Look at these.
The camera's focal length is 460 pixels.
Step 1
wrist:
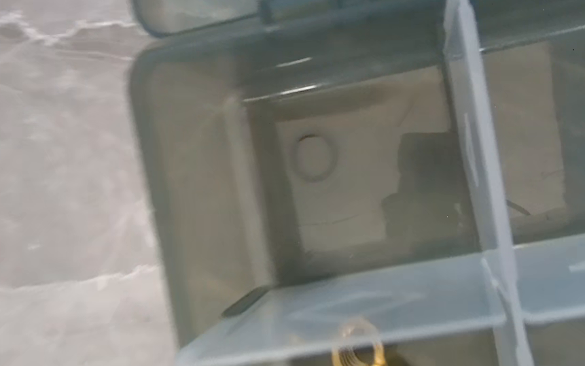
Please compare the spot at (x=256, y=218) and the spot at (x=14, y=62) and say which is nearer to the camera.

Looks like the spot at (x=256, y=218).

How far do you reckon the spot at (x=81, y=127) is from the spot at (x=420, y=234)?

They're about 11.9 cm apart.

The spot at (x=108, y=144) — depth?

17.3 cm, roughly.

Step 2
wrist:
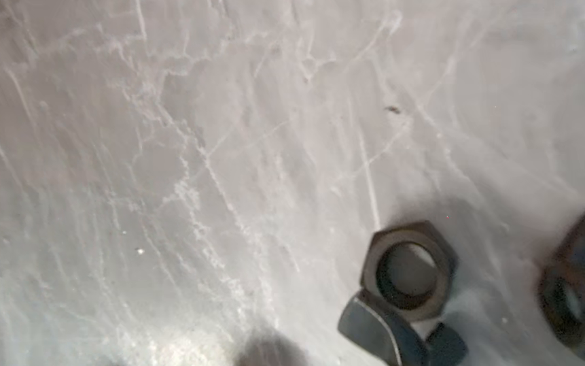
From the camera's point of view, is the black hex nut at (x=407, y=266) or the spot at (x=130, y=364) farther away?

The spot at (x=130, y=364) is more distant.

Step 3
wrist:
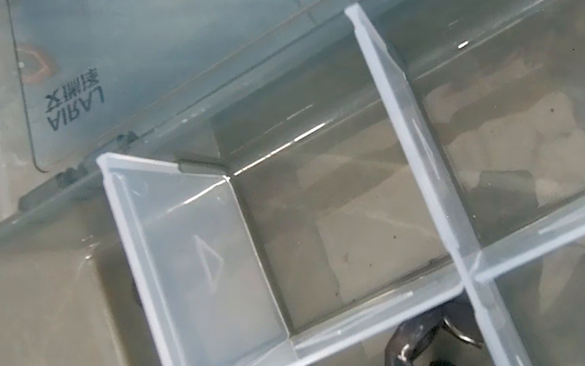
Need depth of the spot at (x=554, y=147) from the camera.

Its depth is about 13.0 cm.

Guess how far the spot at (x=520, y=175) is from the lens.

Somewhere near 13.4 cm.

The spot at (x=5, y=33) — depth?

It's roughly 22.0 cm from the lens.

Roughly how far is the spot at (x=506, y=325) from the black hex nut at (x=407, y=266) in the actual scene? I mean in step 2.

Around 3.1 cm.

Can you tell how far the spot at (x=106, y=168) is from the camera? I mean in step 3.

It's roughly 12.9 cm from the lens.

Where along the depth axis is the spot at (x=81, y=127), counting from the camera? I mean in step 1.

Its depth is about 17.6 cm.

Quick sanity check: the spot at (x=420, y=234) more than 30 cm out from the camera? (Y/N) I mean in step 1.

N

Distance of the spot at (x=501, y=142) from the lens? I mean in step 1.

I'd say 13.0 cm.

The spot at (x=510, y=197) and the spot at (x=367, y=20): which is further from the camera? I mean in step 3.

The spot at (x=510, y=197) is further.

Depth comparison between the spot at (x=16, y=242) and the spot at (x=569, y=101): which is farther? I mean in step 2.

The spot at (x=16, y=242) is further.

